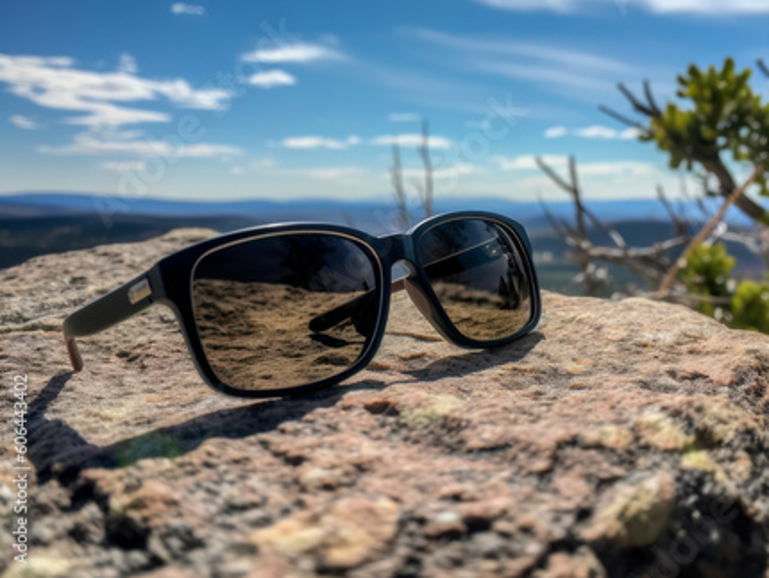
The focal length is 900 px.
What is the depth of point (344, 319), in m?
0.34
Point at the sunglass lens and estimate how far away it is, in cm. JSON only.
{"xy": [285, 308], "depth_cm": 32.8}
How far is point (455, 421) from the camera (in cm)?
26.1
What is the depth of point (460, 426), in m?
0.26
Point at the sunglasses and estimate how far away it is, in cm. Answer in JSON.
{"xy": [328, 296], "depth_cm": 34.1}
